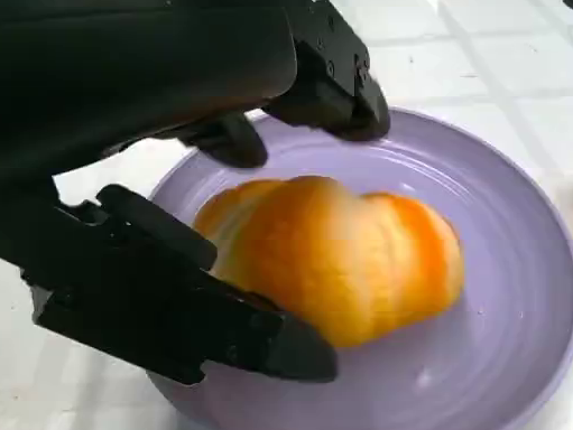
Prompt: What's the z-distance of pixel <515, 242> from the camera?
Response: 204 mm

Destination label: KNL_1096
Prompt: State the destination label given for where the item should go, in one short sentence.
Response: The destination label is KNL_1096.

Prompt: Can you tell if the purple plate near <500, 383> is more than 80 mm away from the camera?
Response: Yes

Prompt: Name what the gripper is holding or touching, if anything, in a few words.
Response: Possibly a bread roll; contact is unclear.

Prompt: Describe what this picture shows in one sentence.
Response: A black robotic gripper is over a golden-brown bread roll on a round purple plate, which sits on a white tiled surface.

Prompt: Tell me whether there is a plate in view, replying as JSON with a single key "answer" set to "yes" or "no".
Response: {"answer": "yes"}

